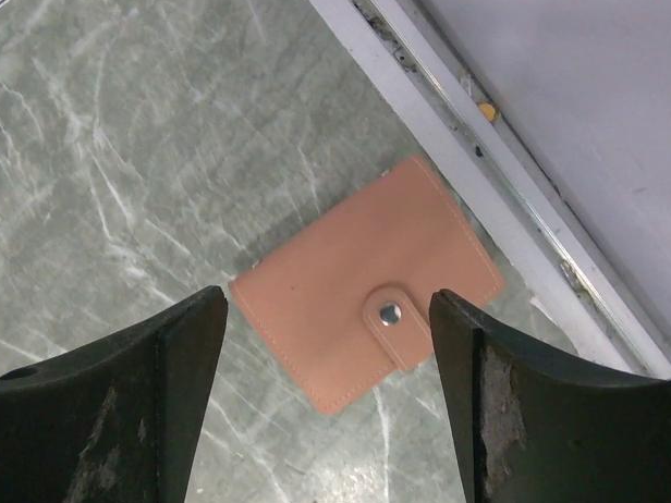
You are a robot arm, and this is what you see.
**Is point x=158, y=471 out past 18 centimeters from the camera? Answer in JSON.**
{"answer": false}

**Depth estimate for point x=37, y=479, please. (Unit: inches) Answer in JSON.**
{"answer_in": 2.5}

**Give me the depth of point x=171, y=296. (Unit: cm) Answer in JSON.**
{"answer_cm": 21.1}

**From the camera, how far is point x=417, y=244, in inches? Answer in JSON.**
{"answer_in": 7.5}

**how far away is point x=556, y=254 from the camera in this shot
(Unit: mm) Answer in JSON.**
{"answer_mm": 214}

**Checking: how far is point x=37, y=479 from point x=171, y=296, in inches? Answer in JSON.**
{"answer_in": 6.0}

